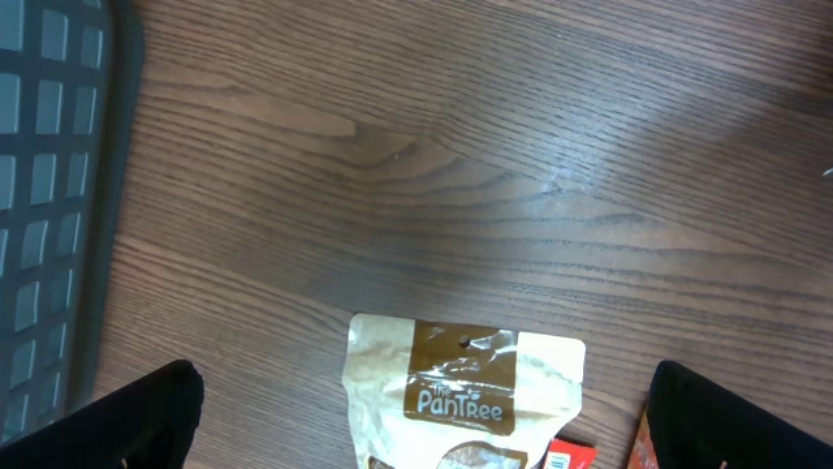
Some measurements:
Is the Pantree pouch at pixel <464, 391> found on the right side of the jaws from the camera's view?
Yes

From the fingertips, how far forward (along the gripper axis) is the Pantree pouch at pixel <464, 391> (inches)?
5.1 inches

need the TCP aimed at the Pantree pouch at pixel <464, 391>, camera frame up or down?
Down

